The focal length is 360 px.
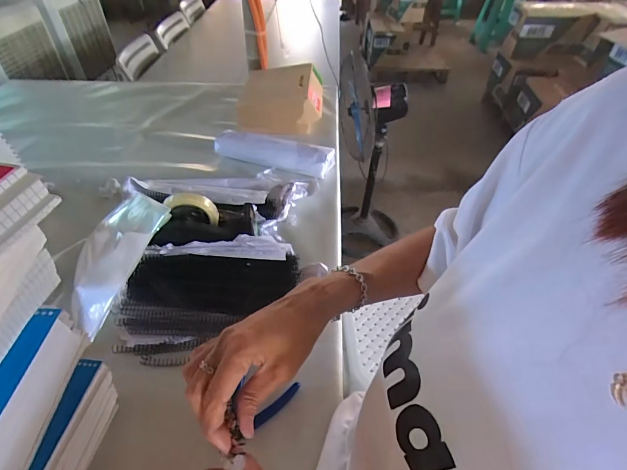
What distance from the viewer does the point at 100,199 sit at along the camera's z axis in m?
0.751

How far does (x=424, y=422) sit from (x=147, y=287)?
1.613 feet

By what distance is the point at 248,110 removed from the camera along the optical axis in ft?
2.987

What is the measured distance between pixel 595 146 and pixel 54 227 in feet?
2.788

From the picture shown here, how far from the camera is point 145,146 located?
906 mm

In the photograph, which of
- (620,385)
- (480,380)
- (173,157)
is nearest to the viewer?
(620,385)

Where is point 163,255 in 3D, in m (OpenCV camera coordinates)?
(-0.255, 0.035, 0.594)

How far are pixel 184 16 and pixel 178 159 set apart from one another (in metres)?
1.415

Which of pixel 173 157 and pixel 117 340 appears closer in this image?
pixel 117 340

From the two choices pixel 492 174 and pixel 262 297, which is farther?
pixel 262 297

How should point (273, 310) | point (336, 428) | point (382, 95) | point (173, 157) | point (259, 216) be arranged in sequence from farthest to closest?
point (382, 95)
point (173, 157)
point (259, 216)
point (336, 428)
point (273, 310)

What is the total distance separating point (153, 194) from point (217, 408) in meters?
0.568

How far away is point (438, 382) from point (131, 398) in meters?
0.403

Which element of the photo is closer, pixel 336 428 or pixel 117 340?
pixel 336 428

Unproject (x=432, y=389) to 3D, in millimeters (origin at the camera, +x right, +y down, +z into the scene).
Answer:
(75, 98, 229)

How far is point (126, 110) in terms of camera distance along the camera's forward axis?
107.4 centimetres

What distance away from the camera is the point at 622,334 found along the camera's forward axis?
0.510 ft

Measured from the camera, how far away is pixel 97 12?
5.842ft

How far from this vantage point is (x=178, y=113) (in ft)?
3.491

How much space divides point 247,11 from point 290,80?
293 mm

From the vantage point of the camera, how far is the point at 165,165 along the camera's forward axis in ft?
2.772

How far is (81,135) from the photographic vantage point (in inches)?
37.93

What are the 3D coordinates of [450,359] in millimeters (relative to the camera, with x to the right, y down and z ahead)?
(84, 77, 225)
